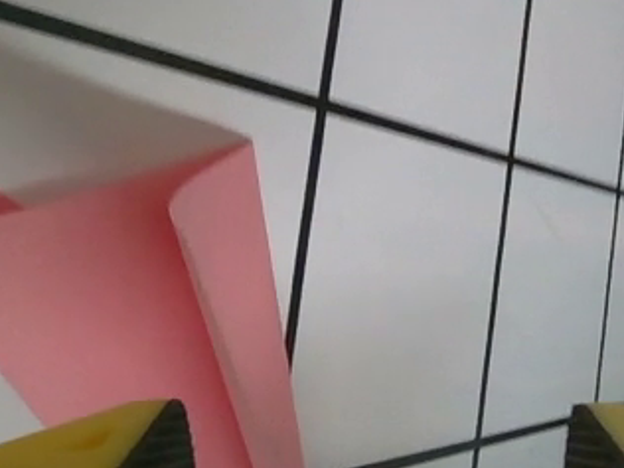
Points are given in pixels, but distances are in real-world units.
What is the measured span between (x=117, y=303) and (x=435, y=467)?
138 mm

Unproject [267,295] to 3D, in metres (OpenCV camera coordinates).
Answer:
(-0.011, 0.015, 0.198)

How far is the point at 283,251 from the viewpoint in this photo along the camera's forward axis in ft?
0.656

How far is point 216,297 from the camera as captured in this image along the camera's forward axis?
0.608ft

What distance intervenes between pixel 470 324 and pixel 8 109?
0.173 meters

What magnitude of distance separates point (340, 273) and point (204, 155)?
0.190ft

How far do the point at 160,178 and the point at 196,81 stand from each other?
0.076 ft

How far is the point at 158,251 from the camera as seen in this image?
17.2cm

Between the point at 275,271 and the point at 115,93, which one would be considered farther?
the point at 275,271

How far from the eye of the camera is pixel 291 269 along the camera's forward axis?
202 mm

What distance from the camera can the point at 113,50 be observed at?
0.158 metres

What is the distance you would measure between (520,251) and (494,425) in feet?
0.208

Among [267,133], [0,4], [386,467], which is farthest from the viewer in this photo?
[386,467]

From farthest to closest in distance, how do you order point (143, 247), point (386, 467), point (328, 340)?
1. point (386, 467)
2. point (328, 340)
3. point (143, 247)

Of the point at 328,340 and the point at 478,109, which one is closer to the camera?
the point at 328,340

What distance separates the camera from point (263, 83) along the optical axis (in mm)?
188

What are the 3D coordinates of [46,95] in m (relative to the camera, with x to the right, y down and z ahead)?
(-0.050, -0.026, 0.150)

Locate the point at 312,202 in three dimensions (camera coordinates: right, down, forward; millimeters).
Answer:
(0, -9, 206)

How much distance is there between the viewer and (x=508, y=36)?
0.267 m

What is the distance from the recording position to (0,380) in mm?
151

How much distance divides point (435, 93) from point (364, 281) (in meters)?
0.063

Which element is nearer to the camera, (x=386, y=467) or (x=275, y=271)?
(x=275, y=271)

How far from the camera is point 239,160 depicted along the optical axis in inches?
7.32
